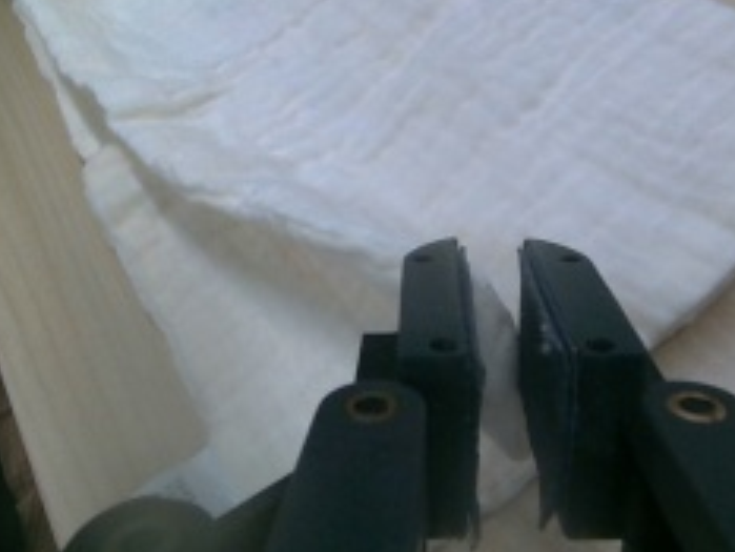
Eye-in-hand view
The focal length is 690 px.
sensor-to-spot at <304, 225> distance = 148 millimetres
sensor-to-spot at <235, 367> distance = 141 millimetres
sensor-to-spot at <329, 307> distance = 139 millimetres
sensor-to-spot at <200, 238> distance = 168 millimetres
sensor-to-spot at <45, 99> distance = 233 millimetres
